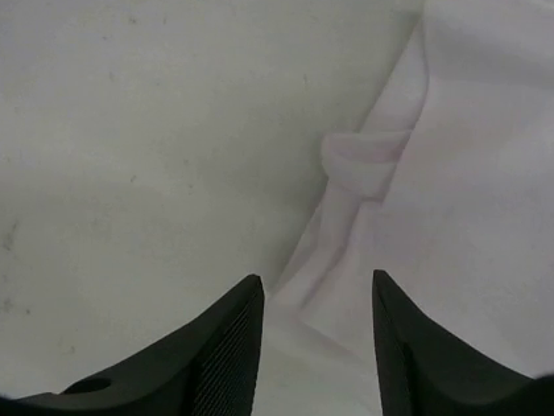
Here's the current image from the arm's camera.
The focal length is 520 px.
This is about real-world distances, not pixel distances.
**Question:** distance between the spot at pixel (346,414) and the spot at pixel (99,151)?
**Answer:** 0.164 m

**Question:** Give me the range from the camera to the spot at pixel (528,107).
**Answer:** 0.177 m

**Question:** nearer the camera? the spot at pixel (346,414) or the spot at pixel (429,177)
**Answer:** the spot at pixel (429,177)

**Question:** If I'm looking through this camera, how far away is the spot at pixel (110,13)?
**Answer:** 0.234 m

**Question:** Estimate the camera's range to the spot at pixel (99,151).
**Answer:** 0.249 m

